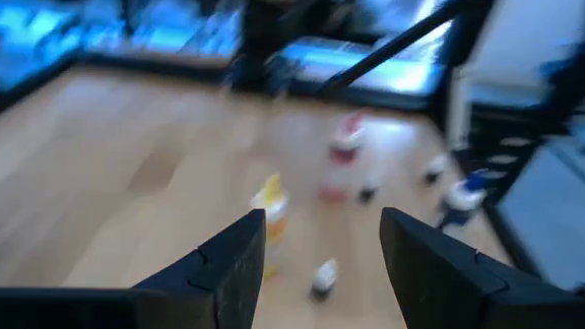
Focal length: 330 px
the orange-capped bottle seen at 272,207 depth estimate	28 centimeters
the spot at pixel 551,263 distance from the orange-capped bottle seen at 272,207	178 centimeters
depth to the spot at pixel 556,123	67 centimeters
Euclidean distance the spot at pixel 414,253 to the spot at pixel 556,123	78 centimeters
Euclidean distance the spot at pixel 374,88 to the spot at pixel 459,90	17 centimeters
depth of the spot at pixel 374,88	72 centimeters
